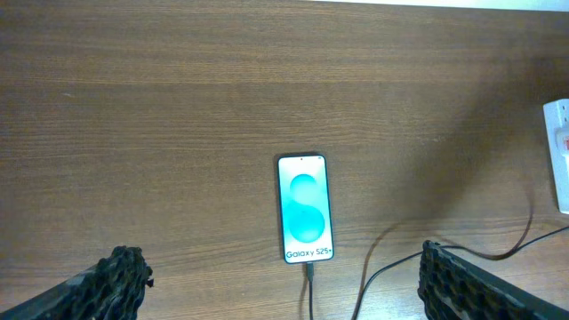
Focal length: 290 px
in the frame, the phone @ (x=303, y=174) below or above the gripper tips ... Above
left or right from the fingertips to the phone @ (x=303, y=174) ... Right
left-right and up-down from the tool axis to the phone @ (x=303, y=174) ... Right by 3 cm / down by 14 cm
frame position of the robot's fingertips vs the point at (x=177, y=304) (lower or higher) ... Higher
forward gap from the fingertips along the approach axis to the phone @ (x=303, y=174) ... 32 cm
